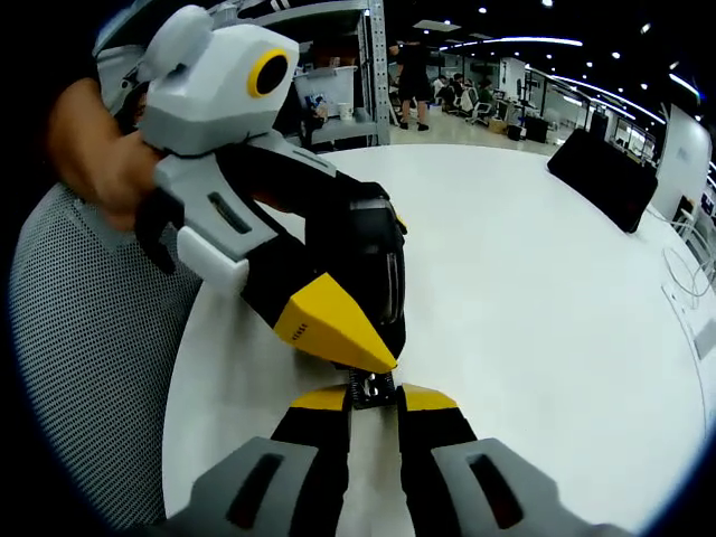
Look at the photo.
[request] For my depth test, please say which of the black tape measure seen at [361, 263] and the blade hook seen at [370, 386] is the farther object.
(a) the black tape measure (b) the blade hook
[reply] (b)
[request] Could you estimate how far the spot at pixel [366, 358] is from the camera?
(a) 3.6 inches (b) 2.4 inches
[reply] (a)
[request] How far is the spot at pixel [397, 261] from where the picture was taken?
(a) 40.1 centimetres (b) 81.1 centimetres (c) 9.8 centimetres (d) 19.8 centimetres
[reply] (c)
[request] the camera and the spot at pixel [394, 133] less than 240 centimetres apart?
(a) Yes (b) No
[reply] (b)
